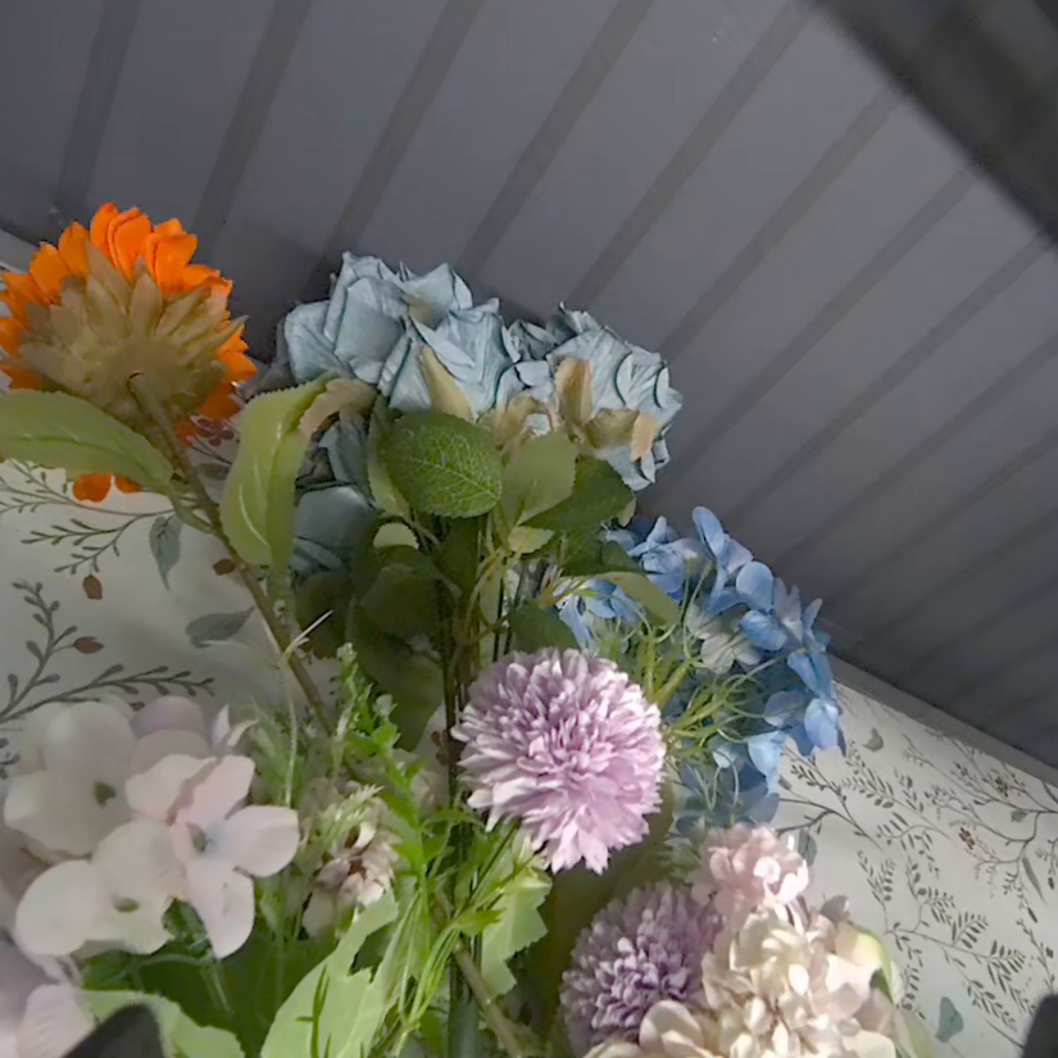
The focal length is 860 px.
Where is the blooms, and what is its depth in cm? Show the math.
Position in the image: (559, 750)
Edges: (474, 683), (647, 818)
Span in the image = √((647 − 474)² + (818 − 683)²) = 219 px
True span ≈ 6.3 cm
Depth = focal length × true span ÷ span in the image = 860 × 6.3 ÷ 219 = 24.7 cm
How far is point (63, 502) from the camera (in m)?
0.339
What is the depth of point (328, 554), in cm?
36.6
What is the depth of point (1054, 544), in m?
0.583
